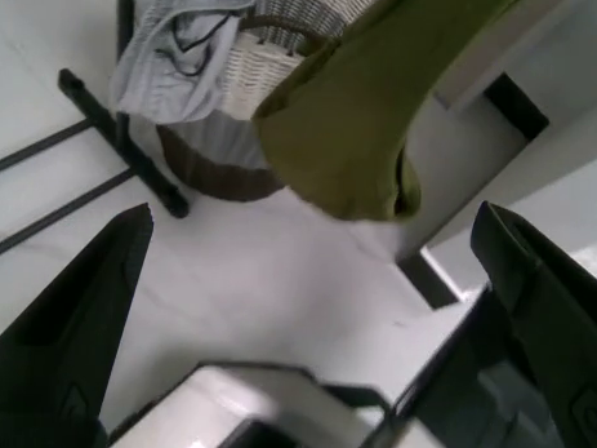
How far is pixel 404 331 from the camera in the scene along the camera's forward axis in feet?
3.162

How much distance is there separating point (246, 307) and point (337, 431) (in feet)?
1.120

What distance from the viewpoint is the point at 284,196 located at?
0.987 metres

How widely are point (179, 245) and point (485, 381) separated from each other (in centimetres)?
61.8

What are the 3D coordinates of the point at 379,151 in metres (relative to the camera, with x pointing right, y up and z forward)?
(0.051, 0.045, 0.265)

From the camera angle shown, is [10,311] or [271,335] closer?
[10,311]

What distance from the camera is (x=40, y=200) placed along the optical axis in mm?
772

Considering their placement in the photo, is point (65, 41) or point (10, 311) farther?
point (65, 41)

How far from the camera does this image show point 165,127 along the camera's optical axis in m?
0.771

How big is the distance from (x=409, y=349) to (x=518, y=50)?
2.792 feet

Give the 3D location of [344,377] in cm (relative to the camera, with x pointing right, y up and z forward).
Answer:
(9.7, -32.1, 86.8)

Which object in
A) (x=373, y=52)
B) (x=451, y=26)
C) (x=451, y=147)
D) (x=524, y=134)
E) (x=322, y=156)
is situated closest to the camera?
(x=451, y=26)

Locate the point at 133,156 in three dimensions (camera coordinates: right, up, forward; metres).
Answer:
(-0.345, 0.140, 0.857)

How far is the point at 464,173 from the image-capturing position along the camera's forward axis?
49.33 inches

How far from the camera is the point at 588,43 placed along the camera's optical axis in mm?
1185

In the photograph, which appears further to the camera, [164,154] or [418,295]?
[418,295]

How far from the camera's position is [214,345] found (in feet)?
2.598

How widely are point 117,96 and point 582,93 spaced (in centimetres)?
131.0

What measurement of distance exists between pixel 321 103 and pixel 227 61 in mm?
292

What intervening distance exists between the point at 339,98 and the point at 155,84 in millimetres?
334

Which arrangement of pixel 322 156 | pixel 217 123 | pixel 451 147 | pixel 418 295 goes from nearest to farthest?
pixel 322 156 < pixel 217 123 < pixel 418 295 < pixel 451 147

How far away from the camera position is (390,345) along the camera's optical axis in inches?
36.85

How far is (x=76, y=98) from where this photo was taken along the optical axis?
0.860 metres
